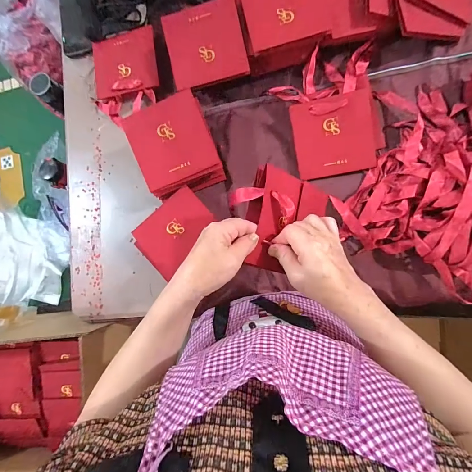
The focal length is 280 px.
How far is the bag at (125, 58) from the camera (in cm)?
60.3
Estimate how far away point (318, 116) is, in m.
0.514
